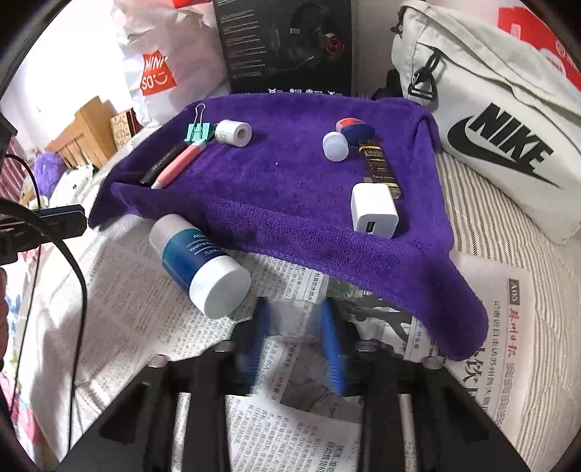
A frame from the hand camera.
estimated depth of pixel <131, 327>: 0.126m.
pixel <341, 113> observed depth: 0.228m.
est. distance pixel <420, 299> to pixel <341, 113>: 0.225m.
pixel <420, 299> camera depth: 0.106m.
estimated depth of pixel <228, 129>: 0.209m.
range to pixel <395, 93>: 0.270m.
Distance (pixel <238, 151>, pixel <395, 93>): 0.269m.
